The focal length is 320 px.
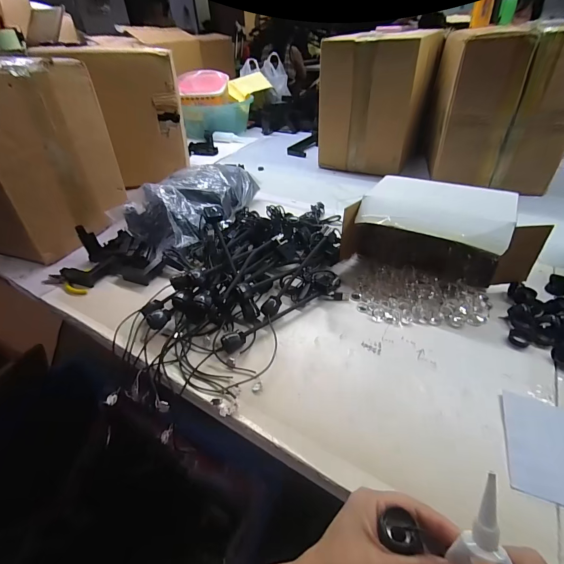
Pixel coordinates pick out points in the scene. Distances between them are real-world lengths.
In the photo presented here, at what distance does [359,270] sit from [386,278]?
5.7 cm

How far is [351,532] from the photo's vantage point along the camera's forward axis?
9.26 inches

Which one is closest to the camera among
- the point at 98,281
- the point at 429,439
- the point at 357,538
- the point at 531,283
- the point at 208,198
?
the point at 357,538

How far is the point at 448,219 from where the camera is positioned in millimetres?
619

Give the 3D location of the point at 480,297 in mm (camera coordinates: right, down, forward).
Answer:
(330, 27, 537)

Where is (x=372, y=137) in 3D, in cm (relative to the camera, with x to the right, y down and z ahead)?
(26.5, -42.2, 93.9)

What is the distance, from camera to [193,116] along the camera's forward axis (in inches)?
54.76

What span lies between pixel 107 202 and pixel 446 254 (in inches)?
30.73

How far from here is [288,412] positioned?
406mm

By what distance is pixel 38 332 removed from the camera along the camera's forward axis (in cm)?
102.0

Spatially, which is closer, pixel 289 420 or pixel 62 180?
pixel 289 420

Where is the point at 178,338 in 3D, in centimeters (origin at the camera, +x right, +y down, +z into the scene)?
(-15.8, 8.6, 48.9)

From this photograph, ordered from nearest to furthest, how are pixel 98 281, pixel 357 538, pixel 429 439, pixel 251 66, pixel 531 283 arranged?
1. pixel 357 538
2. pixel 429 439
3. pixel 531 283
4. pixel 98 281
5. pixel 251 66

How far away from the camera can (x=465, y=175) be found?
0.841 metres

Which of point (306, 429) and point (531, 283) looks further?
point (531, 283)

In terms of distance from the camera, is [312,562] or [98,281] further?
[98,281]

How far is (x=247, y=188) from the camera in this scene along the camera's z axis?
827 millimetres

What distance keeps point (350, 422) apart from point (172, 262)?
0.446m

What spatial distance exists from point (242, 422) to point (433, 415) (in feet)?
0.762

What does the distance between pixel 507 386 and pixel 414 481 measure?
0.600 ft

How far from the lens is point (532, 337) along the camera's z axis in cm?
46.4

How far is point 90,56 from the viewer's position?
0.761 meters

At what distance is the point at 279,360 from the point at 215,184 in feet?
1.619
